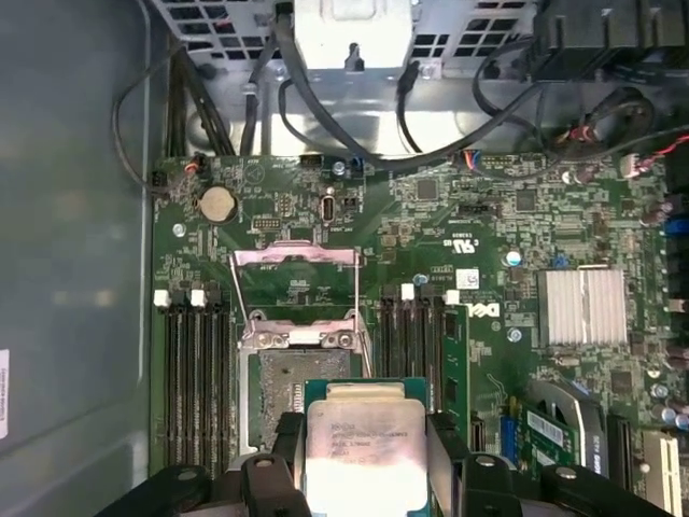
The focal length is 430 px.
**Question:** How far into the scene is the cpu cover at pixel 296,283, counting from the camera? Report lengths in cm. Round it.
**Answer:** 25 centimeters

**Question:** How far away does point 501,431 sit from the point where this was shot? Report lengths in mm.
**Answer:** 243 millimeters

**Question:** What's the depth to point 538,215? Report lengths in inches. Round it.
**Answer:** 10 inches

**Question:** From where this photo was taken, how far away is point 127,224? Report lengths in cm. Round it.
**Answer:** 23 centimeters

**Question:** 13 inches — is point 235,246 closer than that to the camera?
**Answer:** Yep

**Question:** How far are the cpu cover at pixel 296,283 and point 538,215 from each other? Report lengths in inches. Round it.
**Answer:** 6 inches

